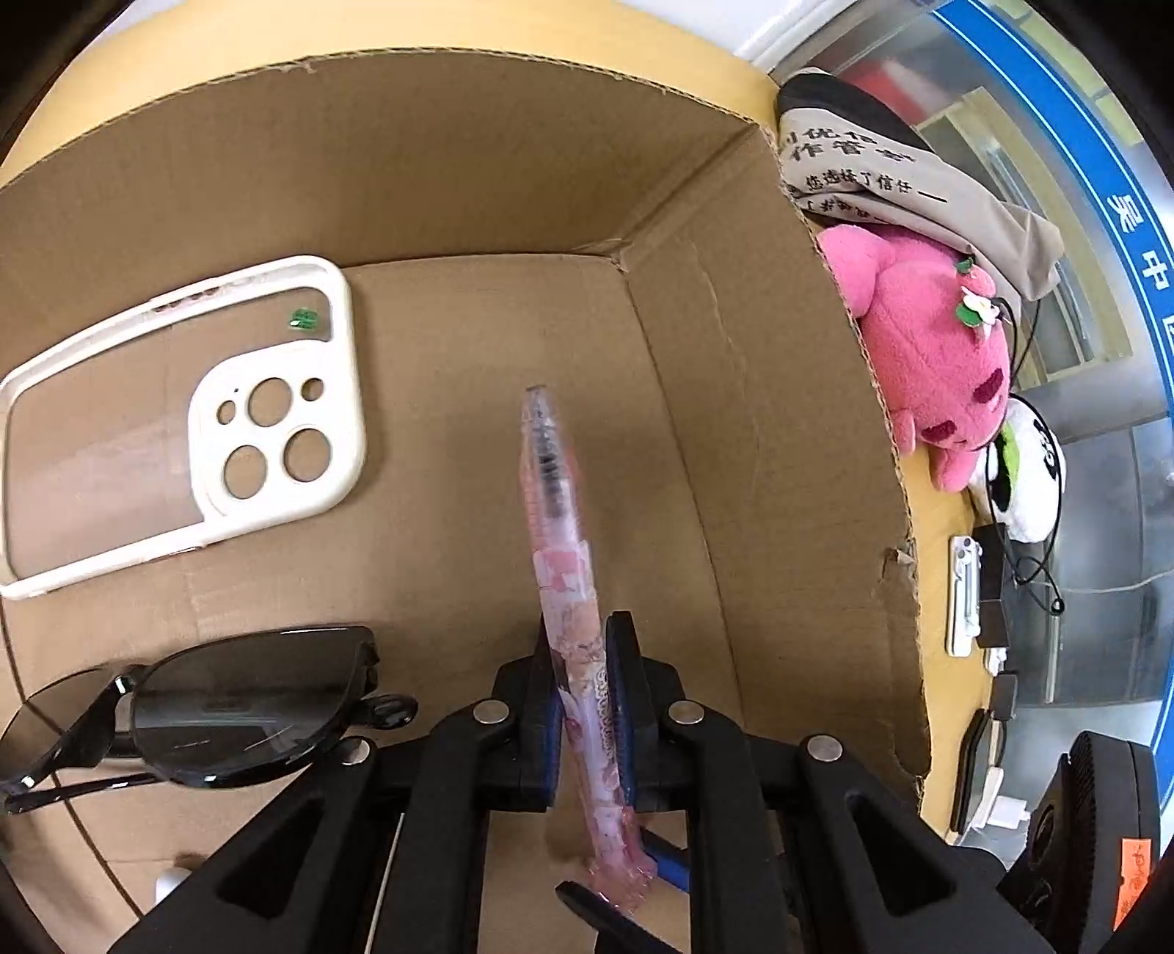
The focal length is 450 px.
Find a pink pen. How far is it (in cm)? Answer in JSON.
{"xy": [569, 650], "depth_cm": 9.1}
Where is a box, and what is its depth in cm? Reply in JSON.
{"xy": [523, 213], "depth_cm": 12.1}
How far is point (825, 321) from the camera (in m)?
0.102
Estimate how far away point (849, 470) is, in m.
0.109
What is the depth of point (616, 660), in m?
0.096
